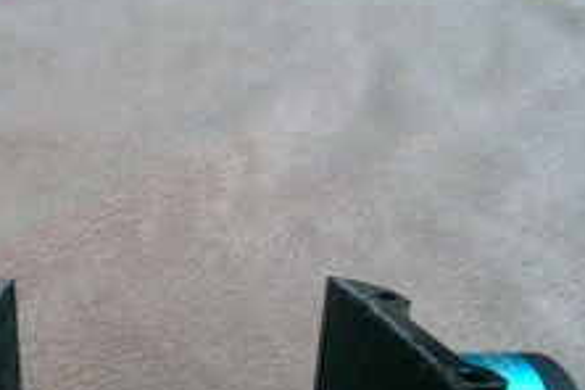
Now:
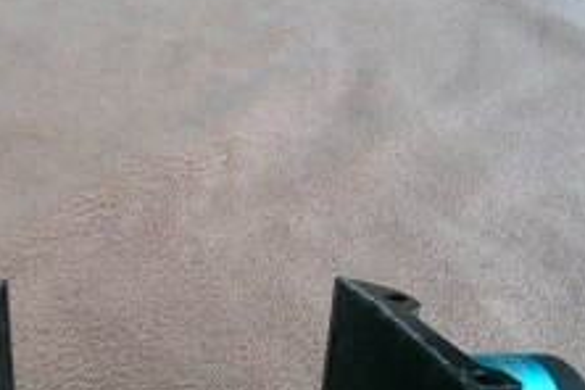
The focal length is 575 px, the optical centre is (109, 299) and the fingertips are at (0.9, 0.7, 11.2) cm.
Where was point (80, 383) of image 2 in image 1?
out of view
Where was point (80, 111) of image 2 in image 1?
[93, 117]
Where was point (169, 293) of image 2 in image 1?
[194, 300]
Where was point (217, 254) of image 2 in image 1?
[242, 258]
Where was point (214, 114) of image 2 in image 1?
[233, 115]
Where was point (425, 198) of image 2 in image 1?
[459, 195]
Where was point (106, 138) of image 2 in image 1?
[121, 142]
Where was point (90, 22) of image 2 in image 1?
[101, 27]
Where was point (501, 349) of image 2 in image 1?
[538, 349]
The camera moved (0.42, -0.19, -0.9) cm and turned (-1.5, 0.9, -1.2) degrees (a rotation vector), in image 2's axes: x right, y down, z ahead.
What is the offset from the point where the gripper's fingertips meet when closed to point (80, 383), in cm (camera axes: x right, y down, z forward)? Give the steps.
Match in image 1: out of view, so can't triangulate
Depth by eye ≈ 17.7 cm
Right of the camera = (x - centre x) × depth / focal length = (80 - 109) × 17.7 / 575 = -0.9 cm
Down from the camera = (y - centre y) × depth / focal length = (383 - 299) × 17.7 / 575 = 2.6 cm
Offset = (right, down, depth) - fingertips = (-0.9, 2.6, 17.7) - (0.9, 0.7, 11.2) = (-1.8, 1.9, 6.5) cm
Is that point where the fingertips would close? no
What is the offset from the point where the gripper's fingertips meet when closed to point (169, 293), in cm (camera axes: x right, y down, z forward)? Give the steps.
Match in image 1: (194, 300)
Lens distortion: small
Corrected for the turn = (194, 300) rotated by (1.5, -0.9, 1.2) degrees = (185, 287)
Shift in x = 185 - 169 = 16 px
Pixels from centre = 185 - 109 = 76 px
Depth = (focal length × move right - pixels from centre × move ahead) / shift = (575 × 0.42 - 76 × (-0.9)) / 16 = (241.5 - (-68.4)) / 16 = 309.9 / 16 = 19.4 cm
Right of the camera = (x - centre x) × depth / focal length = (169 - 109) × 19.4 / 575 = 2.0 cm
Down from the camera = (y - centre y) × depth / focal length = (293 - 299) × 19.4 / 575 = -0.2 cm
Offset = (right, down, depth) - fingertips = (2.0, -0.2, 19.4) - (0.9, 0.7, 11.2) = (1.1, -0.9, 8.2) cm
Is that point where the fingertips would close? no
